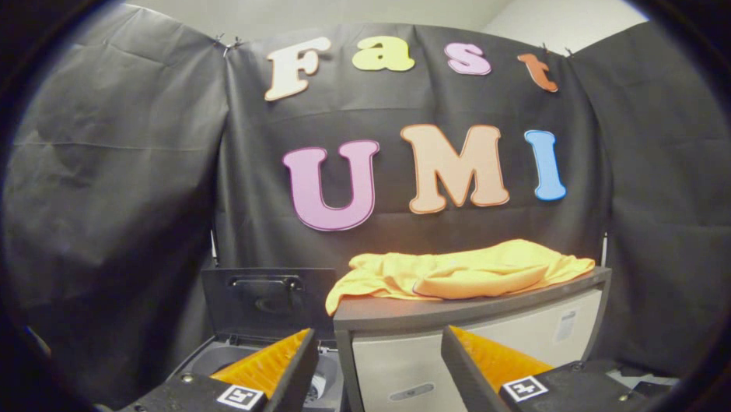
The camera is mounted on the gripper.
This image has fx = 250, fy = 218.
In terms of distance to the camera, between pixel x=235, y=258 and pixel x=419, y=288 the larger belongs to pixel x=235, y=258.
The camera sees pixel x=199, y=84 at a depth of 59 centimeters.
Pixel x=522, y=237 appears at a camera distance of 69 centimeters.
